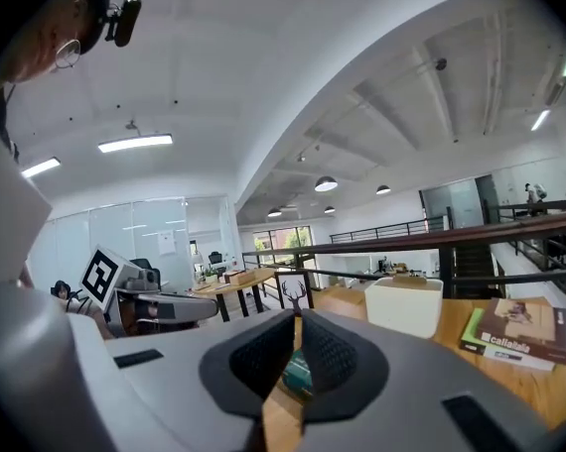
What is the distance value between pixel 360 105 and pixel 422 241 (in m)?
3.465

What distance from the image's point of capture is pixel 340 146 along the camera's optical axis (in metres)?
3.894

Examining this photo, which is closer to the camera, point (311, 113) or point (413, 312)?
point (413, 312)

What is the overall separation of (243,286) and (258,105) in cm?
250.7

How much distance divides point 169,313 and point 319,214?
6898 millimetres

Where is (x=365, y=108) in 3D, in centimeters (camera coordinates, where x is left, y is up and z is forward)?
(-175.6, 263.8, 257.9)

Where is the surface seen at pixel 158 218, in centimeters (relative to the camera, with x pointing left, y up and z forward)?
(259.3, 19.0, 267.9)

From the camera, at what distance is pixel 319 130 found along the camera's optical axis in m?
3.287

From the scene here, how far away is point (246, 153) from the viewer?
2617 millimetres

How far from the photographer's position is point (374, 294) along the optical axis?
37.7cm

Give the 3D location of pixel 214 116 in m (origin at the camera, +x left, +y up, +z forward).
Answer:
(1.315, 2.094, 2.440)

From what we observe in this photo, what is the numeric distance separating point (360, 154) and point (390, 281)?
5128 mm

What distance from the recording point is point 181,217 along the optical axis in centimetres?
290.6

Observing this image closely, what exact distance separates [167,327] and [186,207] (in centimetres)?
359.5

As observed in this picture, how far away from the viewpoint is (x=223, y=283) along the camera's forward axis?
1.432 m

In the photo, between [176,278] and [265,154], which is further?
[176,278]

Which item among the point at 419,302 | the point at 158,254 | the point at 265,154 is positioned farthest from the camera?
the point at 158,254

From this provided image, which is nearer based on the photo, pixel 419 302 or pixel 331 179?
pixel 419 302

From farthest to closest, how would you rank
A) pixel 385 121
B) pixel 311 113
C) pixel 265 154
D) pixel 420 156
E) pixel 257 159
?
1. pixel 420 156
2. pixel 385 121
3. pixel 257 159
4. pixel 265 154
5. pixel 311 113

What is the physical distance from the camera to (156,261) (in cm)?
249.1

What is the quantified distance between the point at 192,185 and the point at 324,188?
3022mm

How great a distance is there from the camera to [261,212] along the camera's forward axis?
6.281 m

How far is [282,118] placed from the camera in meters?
1.437
